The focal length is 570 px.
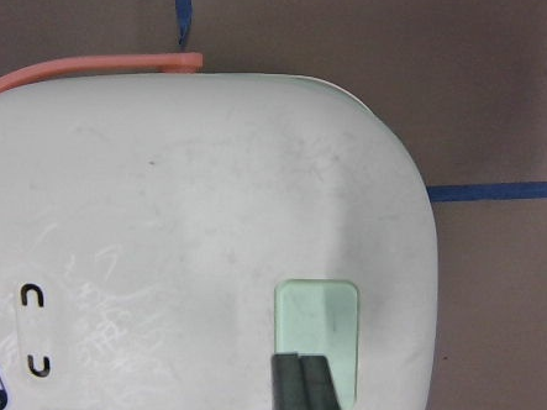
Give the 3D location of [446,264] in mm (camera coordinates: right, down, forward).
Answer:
(107, 37, 363)

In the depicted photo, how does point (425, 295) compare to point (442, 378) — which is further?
point (442, 378)

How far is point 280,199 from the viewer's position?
0.173m

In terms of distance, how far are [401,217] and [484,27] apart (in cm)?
19.9

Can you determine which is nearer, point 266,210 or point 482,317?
point 266,210

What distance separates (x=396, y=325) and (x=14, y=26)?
0.308 metres

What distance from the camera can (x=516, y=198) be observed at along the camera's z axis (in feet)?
1.139

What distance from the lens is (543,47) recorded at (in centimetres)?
32.4

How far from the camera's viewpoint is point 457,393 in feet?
1.258

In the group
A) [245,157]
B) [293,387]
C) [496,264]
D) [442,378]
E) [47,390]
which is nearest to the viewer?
[293,387]

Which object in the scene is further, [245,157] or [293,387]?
[245,157]

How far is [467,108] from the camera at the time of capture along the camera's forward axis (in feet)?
1.107

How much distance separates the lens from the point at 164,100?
18.0 centimetres

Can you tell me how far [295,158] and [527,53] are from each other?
0.718ft

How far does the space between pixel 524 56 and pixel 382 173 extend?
201 millimetres

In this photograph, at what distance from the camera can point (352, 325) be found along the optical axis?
0.180 m

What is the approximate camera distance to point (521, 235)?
0.352 m

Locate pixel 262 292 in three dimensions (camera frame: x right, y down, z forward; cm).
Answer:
(-0.4, 2.7, 18.0)

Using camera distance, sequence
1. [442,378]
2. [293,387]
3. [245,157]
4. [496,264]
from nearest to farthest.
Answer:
[293,387], [245,157], [496,264], [442,378]

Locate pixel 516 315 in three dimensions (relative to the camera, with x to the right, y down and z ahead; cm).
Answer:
(15.2, 6.9, 36.5)

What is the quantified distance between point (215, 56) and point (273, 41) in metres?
0.037

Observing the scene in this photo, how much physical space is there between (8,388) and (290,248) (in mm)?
113

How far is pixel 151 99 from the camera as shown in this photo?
18.1 cm
